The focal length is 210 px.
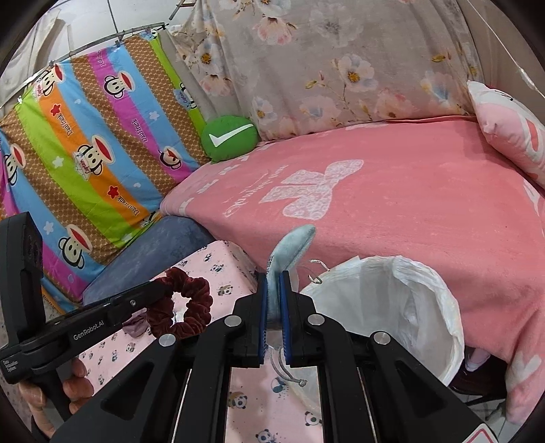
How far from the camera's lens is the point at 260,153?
989 millimetres

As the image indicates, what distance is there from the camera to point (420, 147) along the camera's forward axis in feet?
1.475

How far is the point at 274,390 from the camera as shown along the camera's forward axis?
21.3 cm

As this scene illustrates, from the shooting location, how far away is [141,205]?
970 millimetres

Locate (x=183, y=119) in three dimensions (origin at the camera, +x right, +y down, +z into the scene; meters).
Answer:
(-0.544, -0.659, 1.063)

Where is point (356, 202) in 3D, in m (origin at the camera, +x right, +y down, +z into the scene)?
(0.163, -0.053, 0.395)

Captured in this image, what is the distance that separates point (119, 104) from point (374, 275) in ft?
4.242

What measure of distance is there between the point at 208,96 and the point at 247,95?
0.287m

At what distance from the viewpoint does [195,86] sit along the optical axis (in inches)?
40.07

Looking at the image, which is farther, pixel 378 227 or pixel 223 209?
pixel 223 209

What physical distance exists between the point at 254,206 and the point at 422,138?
553 millimetres

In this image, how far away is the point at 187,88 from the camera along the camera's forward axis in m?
1.021

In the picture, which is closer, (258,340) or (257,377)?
(258,340)

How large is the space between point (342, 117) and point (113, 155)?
112.3 cm

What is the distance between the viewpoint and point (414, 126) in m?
0.572

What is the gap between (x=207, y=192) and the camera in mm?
840

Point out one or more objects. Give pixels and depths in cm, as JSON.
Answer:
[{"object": "grey drawstring pouch", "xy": [290, 249], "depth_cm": 13.8}, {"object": "white liner", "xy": [426, 307], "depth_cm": 23.7}, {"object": "pink blanket", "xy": [409, 211], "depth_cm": 31.3}]

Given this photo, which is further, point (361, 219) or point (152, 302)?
point (361, 219)
